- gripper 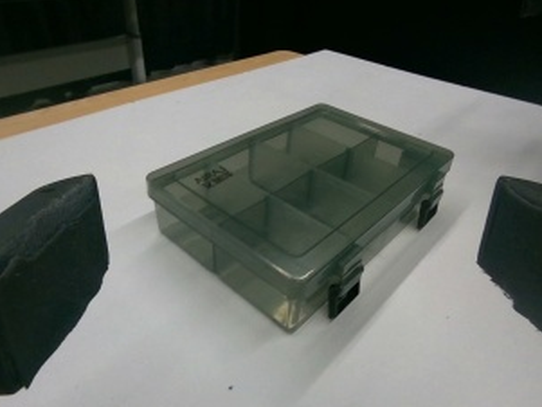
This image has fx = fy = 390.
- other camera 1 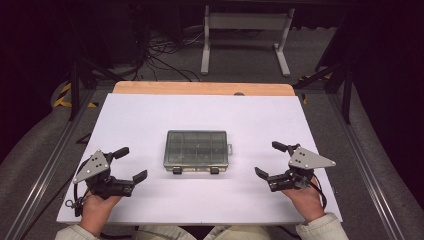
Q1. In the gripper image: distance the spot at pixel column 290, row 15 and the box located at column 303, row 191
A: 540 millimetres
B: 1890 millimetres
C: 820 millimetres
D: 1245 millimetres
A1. D

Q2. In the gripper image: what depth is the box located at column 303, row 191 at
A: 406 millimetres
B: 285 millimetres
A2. B

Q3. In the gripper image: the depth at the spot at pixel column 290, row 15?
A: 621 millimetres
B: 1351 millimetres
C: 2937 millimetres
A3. B

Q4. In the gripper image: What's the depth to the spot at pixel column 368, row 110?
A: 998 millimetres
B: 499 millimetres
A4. B

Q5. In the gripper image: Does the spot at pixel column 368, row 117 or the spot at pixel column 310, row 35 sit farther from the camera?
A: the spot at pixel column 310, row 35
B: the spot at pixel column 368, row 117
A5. A

